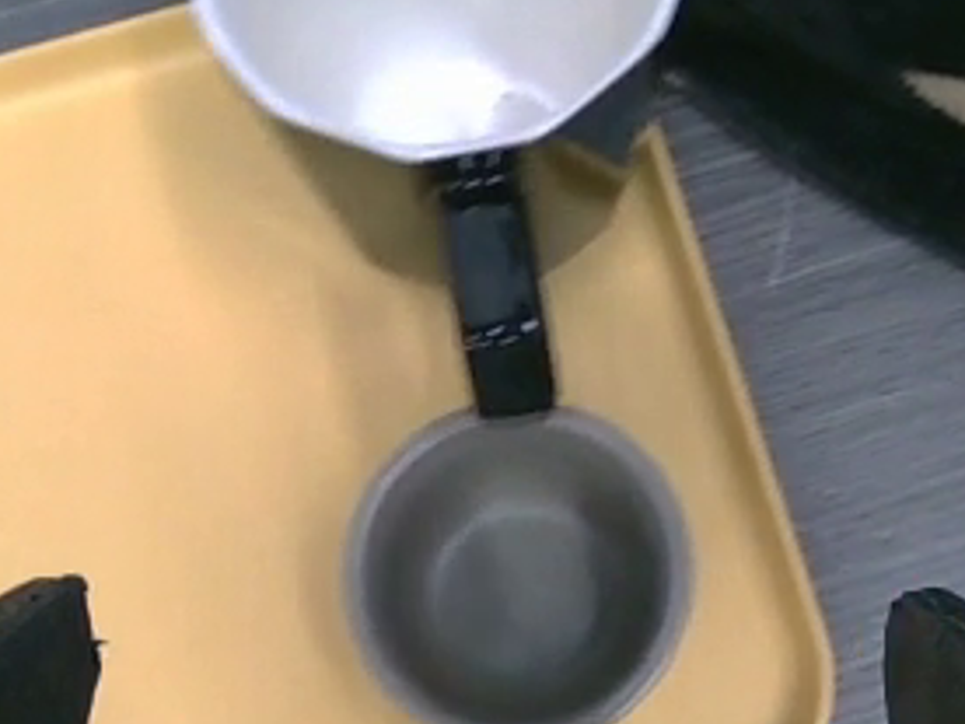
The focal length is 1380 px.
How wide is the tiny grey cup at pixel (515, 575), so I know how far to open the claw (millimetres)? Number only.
64
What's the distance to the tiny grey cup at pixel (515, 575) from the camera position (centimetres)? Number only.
30.3
